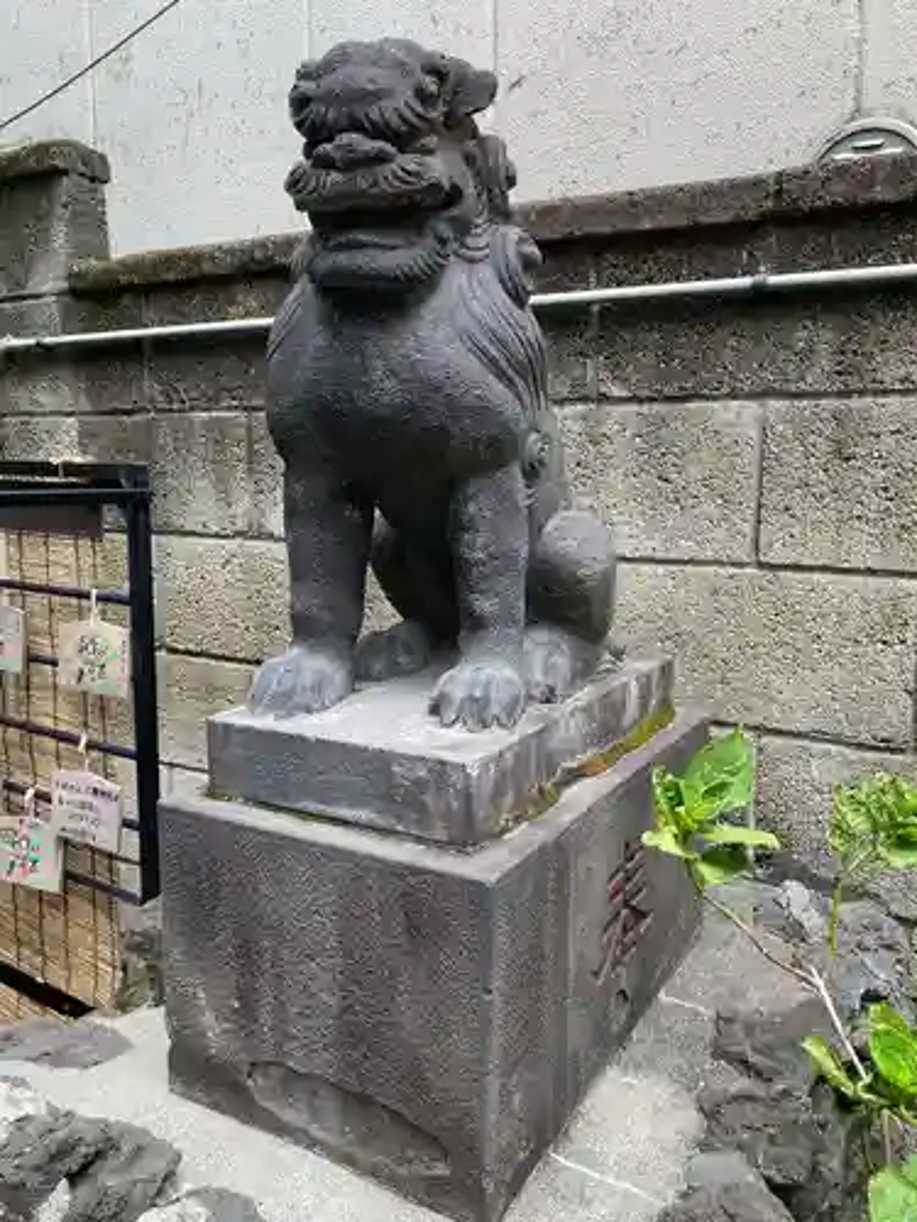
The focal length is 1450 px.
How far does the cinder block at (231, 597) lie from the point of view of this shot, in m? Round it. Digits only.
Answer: 2.4
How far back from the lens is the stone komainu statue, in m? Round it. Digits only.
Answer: 1.3
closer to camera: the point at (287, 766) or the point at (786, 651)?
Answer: point at (287, 766)
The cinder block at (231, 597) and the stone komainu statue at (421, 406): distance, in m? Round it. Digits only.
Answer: 1.2
